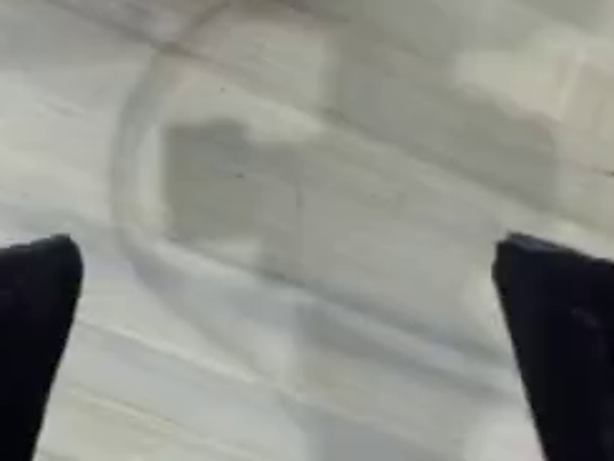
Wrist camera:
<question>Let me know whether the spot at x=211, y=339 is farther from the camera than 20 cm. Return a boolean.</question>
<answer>True</answer>
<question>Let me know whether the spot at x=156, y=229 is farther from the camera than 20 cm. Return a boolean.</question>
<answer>True</answer>
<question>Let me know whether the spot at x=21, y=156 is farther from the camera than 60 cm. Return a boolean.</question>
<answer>False</answer>
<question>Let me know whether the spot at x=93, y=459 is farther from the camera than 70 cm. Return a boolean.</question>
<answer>False</answer>
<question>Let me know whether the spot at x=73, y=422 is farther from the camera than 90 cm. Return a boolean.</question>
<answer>False</answer>
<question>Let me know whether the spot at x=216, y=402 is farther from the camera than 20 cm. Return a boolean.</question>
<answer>True</answer>
